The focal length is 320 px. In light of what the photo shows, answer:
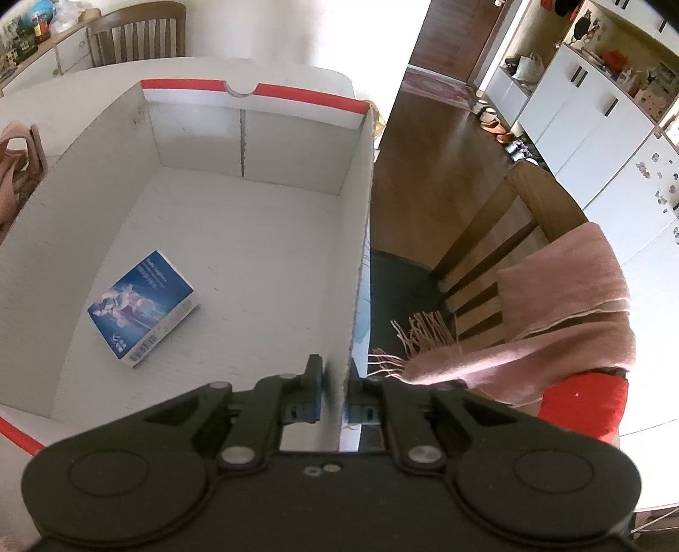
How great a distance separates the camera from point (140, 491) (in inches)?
1.55

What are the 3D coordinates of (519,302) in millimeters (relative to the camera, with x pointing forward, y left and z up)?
(443, -294, -21)

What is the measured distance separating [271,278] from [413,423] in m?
0.201

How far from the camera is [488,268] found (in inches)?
22.40

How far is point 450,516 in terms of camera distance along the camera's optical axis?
40 mm

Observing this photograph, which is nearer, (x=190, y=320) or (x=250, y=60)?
(x=190, y=320)

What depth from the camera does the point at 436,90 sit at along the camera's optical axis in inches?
86.71

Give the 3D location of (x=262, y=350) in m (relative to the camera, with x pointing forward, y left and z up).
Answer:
(0.224, 0.053, -0.044)

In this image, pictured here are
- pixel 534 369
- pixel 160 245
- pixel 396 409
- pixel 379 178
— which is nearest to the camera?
pixel 396 409

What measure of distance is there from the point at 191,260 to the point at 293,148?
0.129 m

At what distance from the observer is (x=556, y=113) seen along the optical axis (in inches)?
59.06

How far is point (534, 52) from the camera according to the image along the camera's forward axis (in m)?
1.710

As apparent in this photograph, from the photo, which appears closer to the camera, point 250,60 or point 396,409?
point 396,409

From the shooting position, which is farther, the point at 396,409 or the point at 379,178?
the point at 379,178

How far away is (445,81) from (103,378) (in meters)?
3.216

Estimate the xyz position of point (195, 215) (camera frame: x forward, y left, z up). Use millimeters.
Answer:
(265, 128, 68)

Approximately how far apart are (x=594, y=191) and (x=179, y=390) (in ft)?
6.630

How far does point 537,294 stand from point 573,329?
0.310ft

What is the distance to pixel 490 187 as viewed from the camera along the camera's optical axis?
165.8cm

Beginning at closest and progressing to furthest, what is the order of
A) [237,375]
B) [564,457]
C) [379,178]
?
[564,457], [237,375], [379,178]

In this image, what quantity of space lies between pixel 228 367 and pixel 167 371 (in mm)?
47

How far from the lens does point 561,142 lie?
4.939 feet

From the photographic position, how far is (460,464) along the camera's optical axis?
0.167ft
